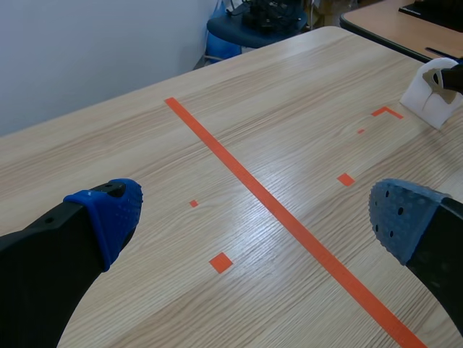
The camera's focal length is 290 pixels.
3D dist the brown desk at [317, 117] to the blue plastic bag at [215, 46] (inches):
68
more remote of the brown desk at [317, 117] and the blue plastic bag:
blue plastic bag
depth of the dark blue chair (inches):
63
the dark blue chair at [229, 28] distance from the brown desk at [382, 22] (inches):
40
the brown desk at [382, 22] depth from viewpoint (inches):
31
